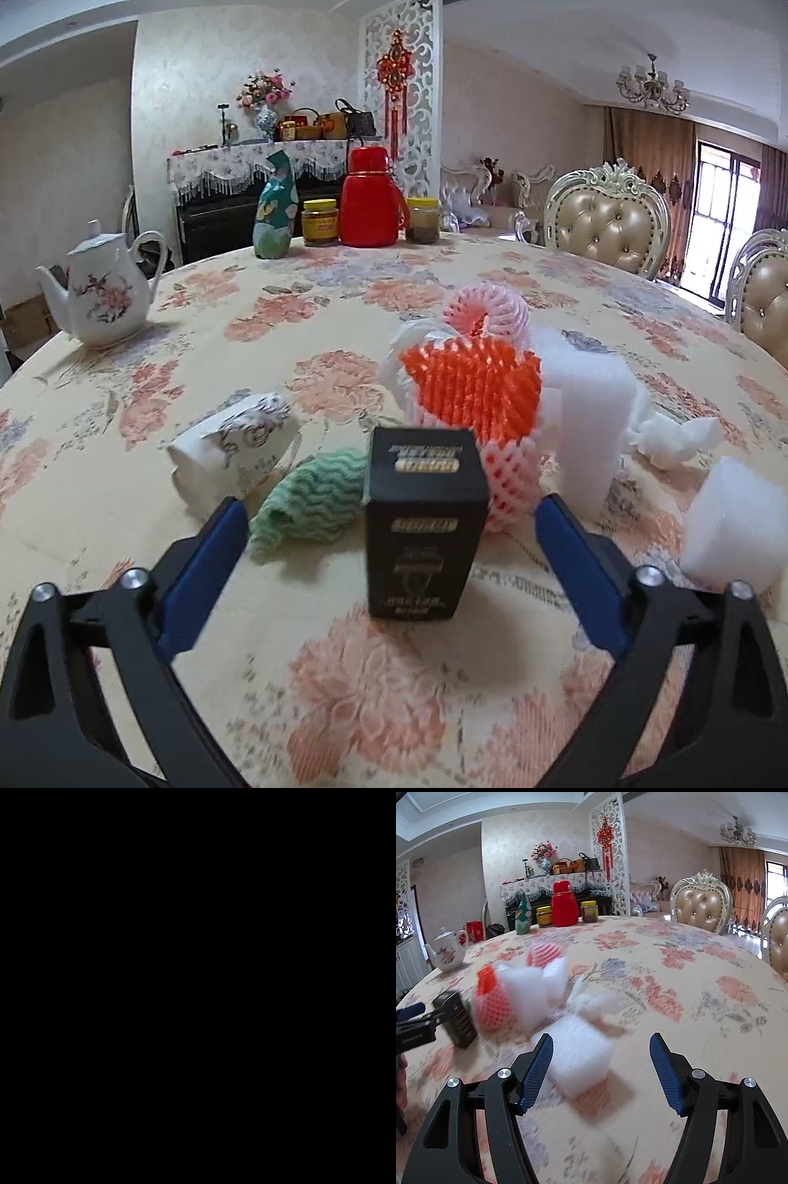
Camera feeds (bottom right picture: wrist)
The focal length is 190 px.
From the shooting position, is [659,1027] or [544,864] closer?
[659,1027]

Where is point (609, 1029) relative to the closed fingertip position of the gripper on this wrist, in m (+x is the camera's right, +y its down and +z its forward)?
(0.015, 0.020, 0.126)

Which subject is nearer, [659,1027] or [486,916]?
[659,1027]

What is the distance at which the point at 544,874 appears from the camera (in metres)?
2.321

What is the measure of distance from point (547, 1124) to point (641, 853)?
13.385 ft

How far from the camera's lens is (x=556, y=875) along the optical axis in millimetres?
2308

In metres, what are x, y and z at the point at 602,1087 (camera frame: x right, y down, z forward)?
(0.010, 0.105, 0.177)

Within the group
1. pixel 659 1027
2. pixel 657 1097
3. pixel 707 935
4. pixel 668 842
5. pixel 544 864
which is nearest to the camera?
pixel 657 1097

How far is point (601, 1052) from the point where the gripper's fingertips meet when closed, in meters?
0.038

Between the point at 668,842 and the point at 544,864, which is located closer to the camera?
the point at 544,864

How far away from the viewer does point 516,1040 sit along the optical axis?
24.9cm

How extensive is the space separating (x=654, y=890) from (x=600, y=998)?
3668 millimetres

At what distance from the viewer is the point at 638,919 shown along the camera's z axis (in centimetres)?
93.4

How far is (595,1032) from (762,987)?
1.306 ft

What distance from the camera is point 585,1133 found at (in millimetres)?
133

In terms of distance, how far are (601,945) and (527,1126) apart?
0.526 metres

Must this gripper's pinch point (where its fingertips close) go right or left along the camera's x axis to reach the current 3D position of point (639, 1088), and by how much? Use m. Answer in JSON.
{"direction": "right", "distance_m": 0.041}

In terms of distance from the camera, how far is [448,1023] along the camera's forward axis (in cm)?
20.8

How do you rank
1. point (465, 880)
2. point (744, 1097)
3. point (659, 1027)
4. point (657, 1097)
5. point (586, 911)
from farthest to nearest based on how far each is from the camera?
point (465, 880), point (586, 911), point (659, 1027), point (657, 1097), point (744, 1097)

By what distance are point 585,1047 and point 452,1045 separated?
248 mm

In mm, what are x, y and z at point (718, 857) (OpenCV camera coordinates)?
(3600, -3838, 3430)

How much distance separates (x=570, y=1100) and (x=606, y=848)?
3.013 m

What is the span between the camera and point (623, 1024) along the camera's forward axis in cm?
25.9

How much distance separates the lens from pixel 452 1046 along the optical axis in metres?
0.237

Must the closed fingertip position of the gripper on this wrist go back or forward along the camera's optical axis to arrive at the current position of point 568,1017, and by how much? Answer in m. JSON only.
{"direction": "forward", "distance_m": 0.075}

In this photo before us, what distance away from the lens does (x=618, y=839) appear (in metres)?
1.937

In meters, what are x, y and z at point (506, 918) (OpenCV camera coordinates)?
(-1.286, -1.035, 2.433)
